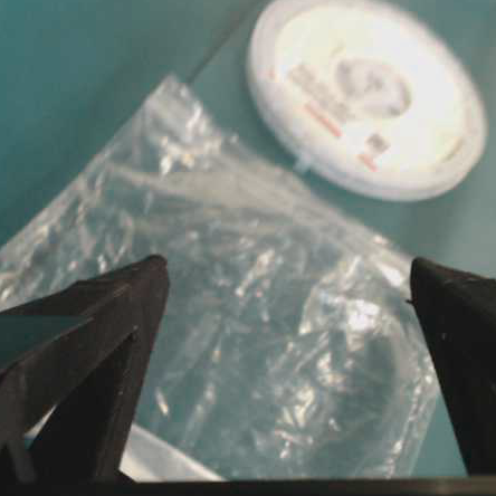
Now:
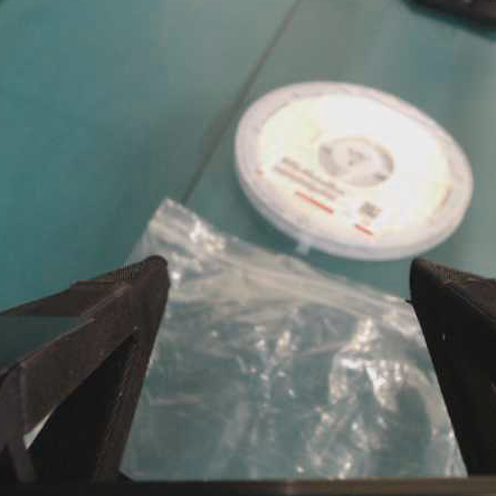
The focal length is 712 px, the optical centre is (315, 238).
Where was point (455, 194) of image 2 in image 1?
[465, 147]
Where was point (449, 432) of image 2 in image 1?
[413, 389]
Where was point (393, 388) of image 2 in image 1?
[368, 332]
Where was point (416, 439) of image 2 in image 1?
[379, 389]
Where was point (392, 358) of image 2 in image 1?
[372, 301]
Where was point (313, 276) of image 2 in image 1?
[307, 198]
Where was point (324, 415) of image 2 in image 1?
[291, 344]
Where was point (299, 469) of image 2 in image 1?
[258, 395]
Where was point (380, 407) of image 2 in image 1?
[350, 349]
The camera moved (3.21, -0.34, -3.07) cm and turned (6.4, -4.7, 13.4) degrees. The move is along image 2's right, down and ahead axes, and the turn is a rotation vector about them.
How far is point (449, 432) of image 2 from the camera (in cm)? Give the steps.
Match in image 1: (413, 389)
Lens distortion: small
Without the rotation = (413, 389) rotated by (-6.4, 4.7, -13.4) degrees = (520, 442)
Disparity in x = 520 - 449 = 71 px
Pixels from centre = 520 - 315 = 205 px
Depth = (focal length * move right - pixels from centre * move ahead) / disparity = (712 * 3.21 - 205 * (-3.07)) / 71 = (2285.52 - (-629.35)) / 71 = 2914.87 / 71 = 41.1 cm
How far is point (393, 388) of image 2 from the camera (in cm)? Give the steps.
Match in image 1: (368, 332)
Lens distortion: small
Without the rotation = (368, 332) rotated by (-6.4, 4.7, -13.4) degrees = (459, 393)
Disparity in x = 459 - 393 = 66 px
Pixels from centre = 459 - 315 = 144 px
Depth = (focal length * move right - pixels from centre * move ahead) / disparity = (712 * 3.21 - 144 * (-3.07)) / 66 = (2285.52 - (-442.08)) / 66 = 2727.6 / 66 = 41.3 cm
